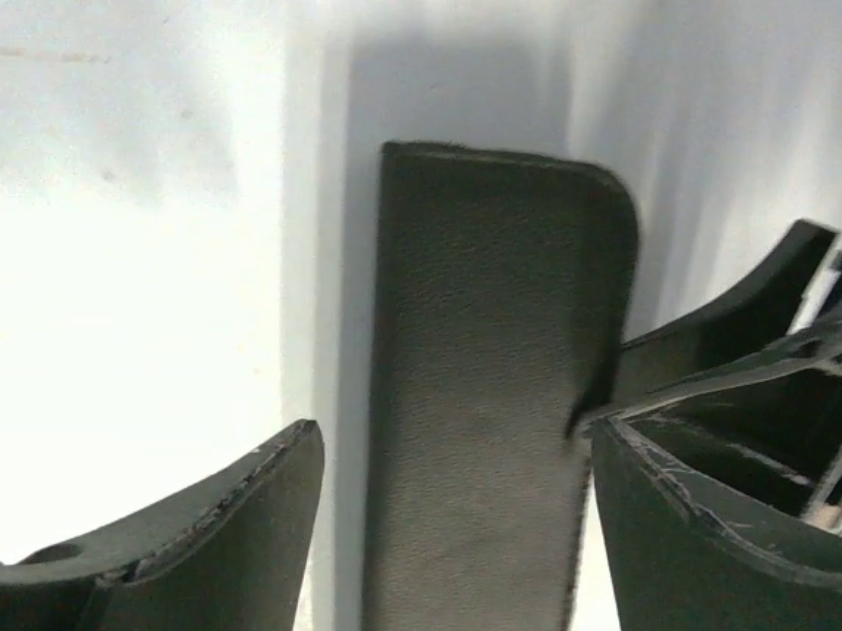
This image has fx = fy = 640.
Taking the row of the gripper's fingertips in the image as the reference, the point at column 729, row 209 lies above it.
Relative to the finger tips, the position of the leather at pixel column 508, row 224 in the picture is higher.
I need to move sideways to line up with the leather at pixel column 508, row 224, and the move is 1.6 cm right.
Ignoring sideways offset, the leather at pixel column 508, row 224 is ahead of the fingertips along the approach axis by 7.5 cm.
